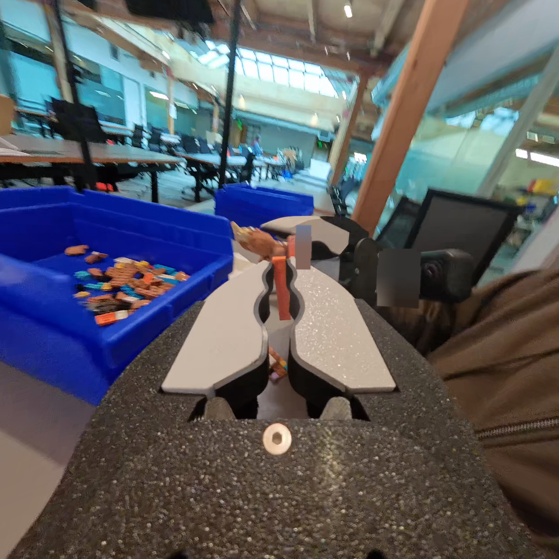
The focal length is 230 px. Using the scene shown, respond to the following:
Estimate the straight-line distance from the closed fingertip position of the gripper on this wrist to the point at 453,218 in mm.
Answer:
838

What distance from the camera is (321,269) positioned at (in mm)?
254

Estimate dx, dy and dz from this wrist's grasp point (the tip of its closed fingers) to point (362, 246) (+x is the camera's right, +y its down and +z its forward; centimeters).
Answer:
(8.5, -2.5, 9.5)

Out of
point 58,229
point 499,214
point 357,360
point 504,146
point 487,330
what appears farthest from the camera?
point 504,146

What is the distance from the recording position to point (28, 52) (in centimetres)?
493.1

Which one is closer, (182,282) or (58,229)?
(182,282)

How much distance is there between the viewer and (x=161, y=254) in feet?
1.21

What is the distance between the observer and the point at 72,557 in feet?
0.12

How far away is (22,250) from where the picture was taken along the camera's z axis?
0.33m

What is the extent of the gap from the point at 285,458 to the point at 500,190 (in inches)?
174.14

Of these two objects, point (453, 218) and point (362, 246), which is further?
point (453, 218)

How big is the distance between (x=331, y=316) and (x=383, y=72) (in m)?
6.75

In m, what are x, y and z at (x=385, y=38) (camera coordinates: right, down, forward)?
(1.824, -4.163, 4.053)

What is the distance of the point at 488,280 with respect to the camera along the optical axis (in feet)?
7.15

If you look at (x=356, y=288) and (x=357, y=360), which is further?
(x=356, y=288)

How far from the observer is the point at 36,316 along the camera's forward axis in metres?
0.17

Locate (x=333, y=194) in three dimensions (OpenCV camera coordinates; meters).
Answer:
(1.020, -1.623, 4.456)

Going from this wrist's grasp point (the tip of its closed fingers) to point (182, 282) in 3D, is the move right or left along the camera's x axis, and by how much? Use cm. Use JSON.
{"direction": "left", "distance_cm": 10.5}

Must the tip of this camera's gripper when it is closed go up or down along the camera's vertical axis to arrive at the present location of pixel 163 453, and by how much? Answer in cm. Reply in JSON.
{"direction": "down", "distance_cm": 4.5}

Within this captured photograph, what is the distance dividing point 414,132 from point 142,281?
5.650 feet

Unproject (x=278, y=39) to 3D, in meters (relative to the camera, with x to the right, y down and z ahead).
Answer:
(-0.027, -4.982, 4.861)

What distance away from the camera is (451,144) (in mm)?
3250

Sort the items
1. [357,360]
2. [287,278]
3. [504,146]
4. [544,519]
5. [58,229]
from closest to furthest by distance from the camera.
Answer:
[357,360]
[287,278]
[544,519]
[58,229]
[504,146]

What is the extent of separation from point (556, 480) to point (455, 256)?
0.648 feet

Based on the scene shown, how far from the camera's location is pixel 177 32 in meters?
4.32

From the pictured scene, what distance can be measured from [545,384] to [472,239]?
64.6 centimetres

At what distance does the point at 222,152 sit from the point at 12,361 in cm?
148.2
